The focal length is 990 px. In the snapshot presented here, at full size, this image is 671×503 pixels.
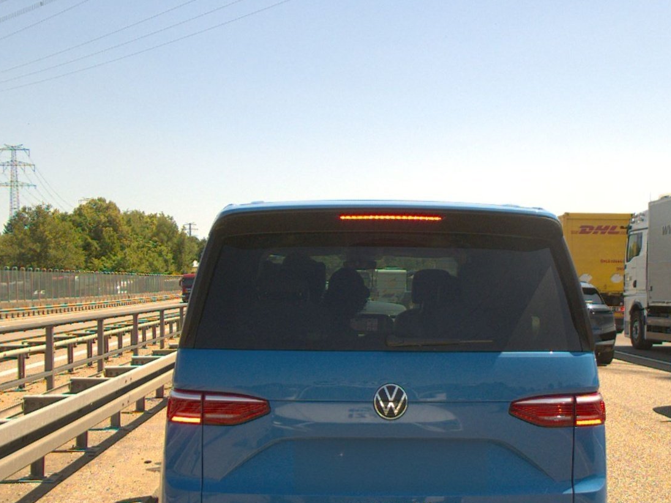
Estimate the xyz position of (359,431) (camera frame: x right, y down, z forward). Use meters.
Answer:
(0.09, 0.65, 3.72)

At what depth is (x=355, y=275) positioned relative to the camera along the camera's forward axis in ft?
14.4

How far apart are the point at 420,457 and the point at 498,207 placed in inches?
37.7

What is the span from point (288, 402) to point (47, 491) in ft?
13.0

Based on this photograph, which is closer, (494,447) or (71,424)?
(494,447)

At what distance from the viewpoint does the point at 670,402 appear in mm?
13309

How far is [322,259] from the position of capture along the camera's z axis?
3886 millimetres

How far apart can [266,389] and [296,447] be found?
25 cm

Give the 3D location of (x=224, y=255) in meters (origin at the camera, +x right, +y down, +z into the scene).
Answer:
(-0.44, 0.02, 3.98)

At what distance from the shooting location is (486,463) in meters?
3.73

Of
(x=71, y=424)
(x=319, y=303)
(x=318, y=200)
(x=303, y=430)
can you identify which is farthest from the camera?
(x=71, y=424)

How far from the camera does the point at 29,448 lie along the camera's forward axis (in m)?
6.02

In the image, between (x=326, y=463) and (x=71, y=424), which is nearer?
(x=326, y=463)

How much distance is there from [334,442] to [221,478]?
1.49 ft

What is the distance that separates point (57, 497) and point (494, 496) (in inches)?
160

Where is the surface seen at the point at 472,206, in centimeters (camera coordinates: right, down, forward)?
(63, -20, 456)

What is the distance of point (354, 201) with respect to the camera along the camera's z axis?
4412 mm

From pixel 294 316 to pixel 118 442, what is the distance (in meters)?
5.54

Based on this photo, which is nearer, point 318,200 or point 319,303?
point 319,303

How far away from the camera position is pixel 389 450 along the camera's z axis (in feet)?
12.3

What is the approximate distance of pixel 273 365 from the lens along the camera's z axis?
374 cm

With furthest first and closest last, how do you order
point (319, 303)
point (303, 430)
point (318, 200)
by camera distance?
1. point (318, 200)
2. point (319, 303)
3. point (303, 430)

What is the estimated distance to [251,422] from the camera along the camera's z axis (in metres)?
3.78
